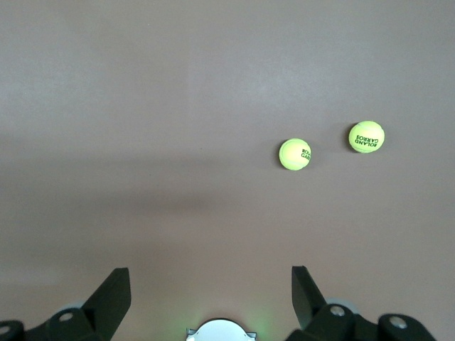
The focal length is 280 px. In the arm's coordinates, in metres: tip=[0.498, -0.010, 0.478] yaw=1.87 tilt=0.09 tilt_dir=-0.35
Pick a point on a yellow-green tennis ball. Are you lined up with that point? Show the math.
Yellow-green tennis ball: pixel (294, 150)
Spot straight below the gripper: (233, 158)
Offset right in the image ≈ 0.128 m
Offset up in the image ≈ 0.022 m
Image right, in the arm's axes = (cos(yaw), sin(yaw)) = (cos(1.87), sin(1.87)) = (-0.295, 0.956)
Image up, in the arm's axes = (-sin(yaw), cos(yaw)) = (-0.956, -0.295)
Move = offset right × image right + offset up × image up = 0.128 × (-0.295, 0.956) + 0.022 × (-0.956, -0.295) = (-0.059, 0.116) m
Target = tip + move = (0.498, -0.010) + (-0.059, 0.116) = (0.439, 0.106) m
Distance to move = √((-0.059)² + 0.116²) = 0.130 m
Lined up (within 0.02 m)? 0.130 ≥ 0.02, so no
